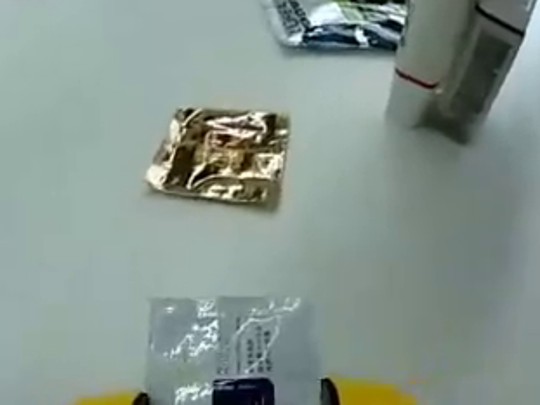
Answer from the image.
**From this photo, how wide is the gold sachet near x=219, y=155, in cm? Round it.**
Best guess: 6 centimetres.

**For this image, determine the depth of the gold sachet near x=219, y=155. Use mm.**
Close to 183 millimetres.

